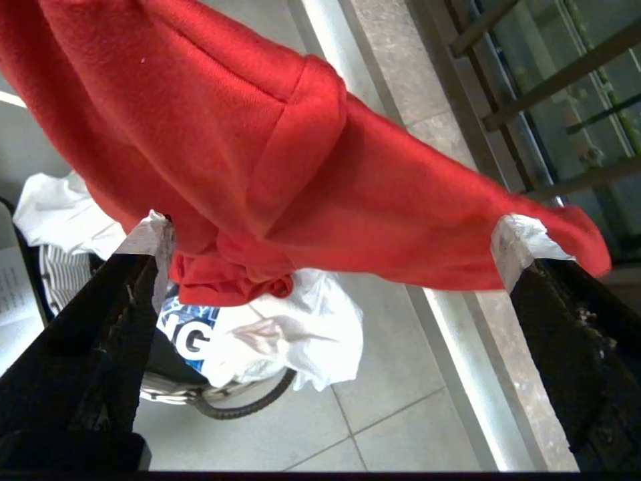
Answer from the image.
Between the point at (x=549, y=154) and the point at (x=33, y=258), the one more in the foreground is the point at (x=33, y=258).
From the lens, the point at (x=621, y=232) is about 0.66 metres away.
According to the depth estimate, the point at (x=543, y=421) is 0.71 metres from the camera.
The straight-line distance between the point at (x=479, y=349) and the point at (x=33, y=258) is 0.77 metres.
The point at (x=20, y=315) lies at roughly 0.58 metres from the camera.
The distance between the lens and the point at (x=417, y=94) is 0.74 metres.
